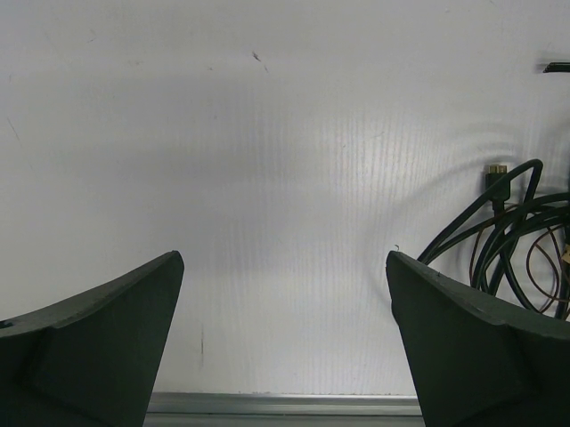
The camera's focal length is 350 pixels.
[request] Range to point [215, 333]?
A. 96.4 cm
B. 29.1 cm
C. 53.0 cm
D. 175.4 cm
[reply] B
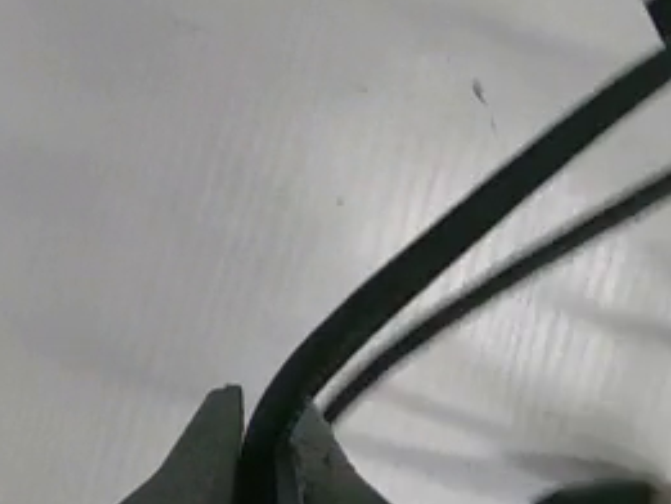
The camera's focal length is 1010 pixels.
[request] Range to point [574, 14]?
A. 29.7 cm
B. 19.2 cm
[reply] A
